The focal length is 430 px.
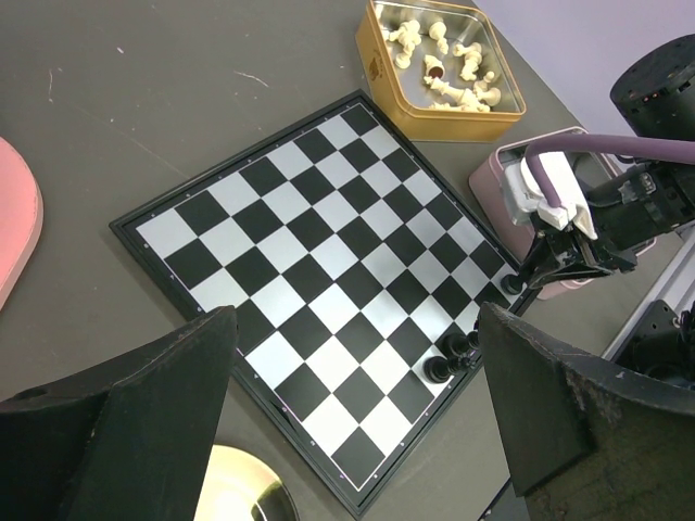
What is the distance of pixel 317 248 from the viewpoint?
1.337ft

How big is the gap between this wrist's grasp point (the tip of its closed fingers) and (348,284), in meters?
0.254

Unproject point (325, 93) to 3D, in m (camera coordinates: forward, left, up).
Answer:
(0.511, 0.034, 0.202)

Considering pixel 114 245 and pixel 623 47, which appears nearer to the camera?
pixel 114 245

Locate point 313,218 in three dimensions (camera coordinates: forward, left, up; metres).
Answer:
(0.418, 0.039, 0.042)

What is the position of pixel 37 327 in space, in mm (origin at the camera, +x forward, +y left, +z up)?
(324, 244, -51)

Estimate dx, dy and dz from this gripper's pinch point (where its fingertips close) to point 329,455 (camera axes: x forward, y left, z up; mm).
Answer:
(193, 20, -138)

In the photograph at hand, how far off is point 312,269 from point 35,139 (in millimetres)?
274

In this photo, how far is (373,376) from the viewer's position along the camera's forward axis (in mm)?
378

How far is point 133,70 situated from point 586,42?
655mm

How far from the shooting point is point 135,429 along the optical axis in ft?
0.274

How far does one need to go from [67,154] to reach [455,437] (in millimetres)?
446

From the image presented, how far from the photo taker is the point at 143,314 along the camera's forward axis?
13.88 inches

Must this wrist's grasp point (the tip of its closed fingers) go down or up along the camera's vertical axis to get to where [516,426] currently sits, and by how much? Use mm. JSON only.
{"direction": "down", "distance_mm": 25}

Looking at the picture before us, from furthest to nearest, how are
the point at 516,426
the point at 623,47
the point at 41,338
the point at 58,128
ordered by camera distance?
the point at 623,47, the point at 58,128, the point at 41,338, the point at 516,426

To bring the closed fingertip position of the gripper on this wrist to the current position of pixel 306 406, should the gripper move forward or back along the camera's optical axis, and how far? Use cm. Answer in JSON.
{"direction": "forward", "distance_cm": 20.1}

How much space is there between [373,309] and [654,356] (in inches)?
13.38

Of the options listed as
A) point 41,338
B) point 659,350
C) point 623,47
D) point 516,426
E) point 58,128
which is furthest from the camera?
point 623,47

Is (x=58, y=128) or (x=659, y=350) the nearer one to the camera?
(x=58, y=128)

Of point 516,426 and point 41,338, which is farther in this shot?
point 41,338

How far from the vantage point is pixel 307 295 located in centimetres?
38.6

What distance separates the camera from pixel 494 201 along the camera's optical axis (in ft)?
1.629

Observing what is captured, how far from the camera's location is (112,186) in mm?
384

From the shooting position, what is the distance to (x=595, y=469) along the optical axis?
75 millimetres

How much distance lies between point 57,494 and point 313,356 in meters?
0.305

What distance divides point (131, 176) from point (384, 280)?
25.9cm

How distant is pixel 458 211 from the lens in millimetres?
484
